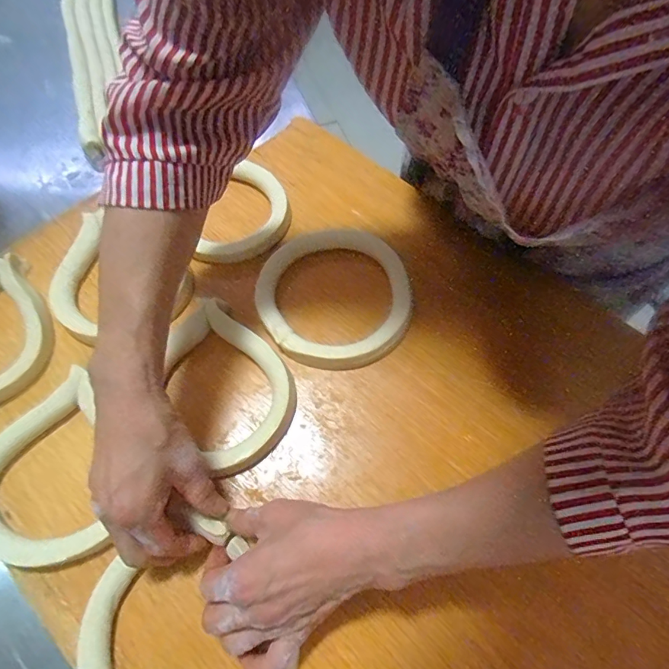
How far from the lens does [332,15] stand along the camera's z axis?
256 millimetres

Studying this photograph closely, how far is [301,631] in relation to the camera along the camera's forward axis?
0.967ft

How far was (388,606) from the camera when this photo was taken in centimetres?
33.8

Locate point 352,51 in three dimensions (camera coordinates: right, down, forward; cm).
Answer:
(1.1, -17.2, 27.4)

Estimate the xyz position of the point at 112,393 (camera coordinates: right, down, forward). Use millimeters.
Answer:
(-150, 40, 303)

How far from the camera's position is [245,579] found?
11.09 inches

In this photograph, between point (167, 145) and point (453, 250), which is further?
point (453, 250)

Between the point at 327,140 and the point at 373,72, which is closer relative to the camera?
the point at 373,72

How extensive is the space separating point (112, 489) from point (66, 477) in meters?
0.132

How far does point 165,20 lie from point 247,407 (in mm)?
292

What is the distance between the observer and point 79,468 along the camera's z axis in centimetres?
39.0

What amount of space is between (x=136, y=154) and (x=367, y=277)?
0.824 feet

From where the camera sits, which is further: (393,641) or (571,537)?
(393,641)

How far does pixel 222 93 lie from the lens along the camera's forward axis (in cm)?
29.5

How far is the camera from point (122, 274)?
307 mm

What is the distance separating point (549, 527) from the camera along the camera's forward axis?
0.244 meters

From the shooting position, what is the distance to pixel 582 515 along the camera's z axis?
237mm

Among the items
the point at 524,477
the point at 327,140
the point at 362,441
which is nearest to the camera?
the point at 524,477

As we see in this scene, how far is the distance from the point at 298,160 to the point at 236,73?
11.07 inches

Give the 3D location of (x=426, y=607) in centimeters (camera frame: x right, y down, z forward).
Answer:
(7.0, 20.7, 33.6)

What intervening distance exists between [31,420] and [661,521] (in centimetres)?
46.7

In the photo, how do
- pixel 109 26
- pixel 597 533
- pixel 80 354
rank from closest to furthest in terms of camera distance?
pixel 597 533
pixel 80 354
pixel 109 26

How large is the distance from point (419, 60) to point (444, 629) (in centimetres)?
38.6
